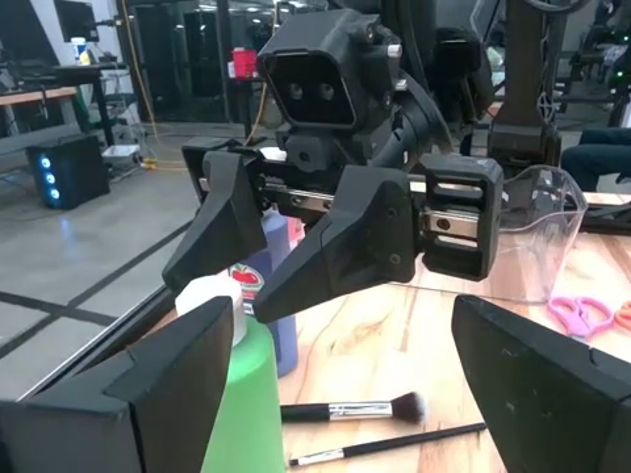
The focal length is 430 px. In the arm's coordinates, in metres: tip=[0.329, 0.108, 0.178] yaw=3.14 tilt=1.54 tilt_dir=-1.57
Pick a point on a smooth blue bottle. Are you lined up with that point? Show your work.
Smooth blue bottle: pixel (285, 344)
Where the gripper would land if it went straight down: below the picture
Offset right in the picture ≈ -0.040 m
Offset up in the picture ≈ 0.197 m
Picture right, in the arm's axes = (cos(yaw), sin(yaw)) = (cos(3.14), sin(3.14)) = (-1.000, 0.002)
Picture up, in the arm's axes = (-sin(yaw), cos(yaw)) = (-0.002, -1.000)
Move = offset right * picture right + offset up * picture up = -0.040 * (-1.000, 0.002) + 0.197 * (-0.002, -1.000) = (0.040, -0.197) m
Target = tip + move = (0.329, 0.108) + (0.040, -0.197) = (0.369, -0.089) m
Distance to move = sqrt(0.040^2 + (-0.197)^2) = 0.201 m
Lined up (within 0.02 m)? 0.201 >= 0.02, so no
